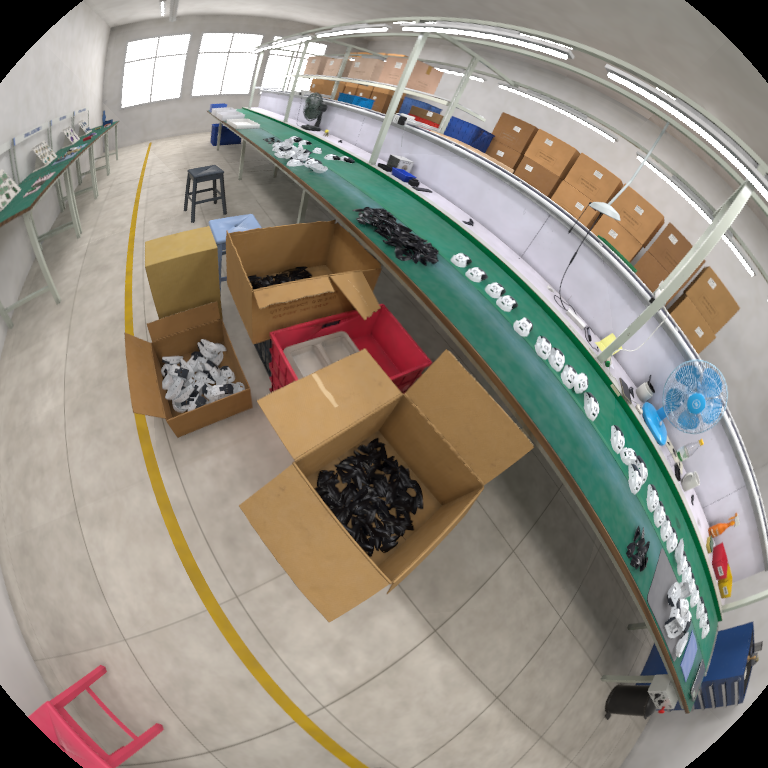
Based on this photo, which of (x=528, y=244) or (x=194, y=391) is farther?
(x=528, y=244)

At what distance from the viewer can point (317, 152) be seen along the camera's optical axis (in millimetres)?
1709

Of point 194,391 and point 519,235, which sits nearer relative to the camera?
point 194,391

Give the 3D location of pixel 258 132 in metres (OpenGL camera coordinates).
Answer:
(-1.204, 2.413, -1.906)

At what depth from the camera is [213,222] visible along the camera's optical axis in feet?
4.365

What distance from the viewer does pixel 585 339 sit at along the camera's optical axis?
118.6 cm

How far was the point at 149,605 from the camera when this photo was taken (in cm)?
65.1

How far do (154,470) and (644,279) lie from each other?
4323 mm

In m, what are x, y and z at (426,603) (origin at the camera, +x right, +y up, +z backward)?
(0.187, -0.963, -1.032)

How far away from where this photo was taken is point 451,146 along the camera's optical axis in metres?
1.448

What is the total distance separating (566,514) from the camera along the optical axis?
1517mm

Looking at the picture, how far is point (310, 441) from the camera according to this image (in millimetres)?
792

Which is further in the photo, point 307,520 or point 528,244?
point 528,244

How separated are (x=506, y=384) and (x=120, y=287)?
236.3cm

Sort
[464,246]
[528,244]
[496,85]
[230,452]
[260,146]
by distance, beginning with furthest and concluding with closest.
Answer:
[496,85] → [260,146] → [528,244] → [464,246] → [230,452]

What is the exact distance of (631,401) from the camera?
1.013 meters

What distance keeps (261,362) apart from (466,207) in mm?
1585

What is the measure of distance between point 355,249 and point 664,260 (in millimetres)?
3251

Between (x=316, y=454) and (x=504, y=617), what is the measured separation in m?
1.268

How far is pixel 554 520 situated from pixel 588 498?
3.406ft

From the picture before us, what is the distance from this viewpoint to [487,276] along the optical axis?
1165 mm

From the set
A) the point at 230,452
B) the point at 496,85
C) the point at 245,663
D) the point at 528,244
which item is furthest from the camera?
the point at 496,85

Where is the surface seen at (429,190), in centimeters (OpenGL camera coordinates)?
(30.8, 131.1, -167.9)
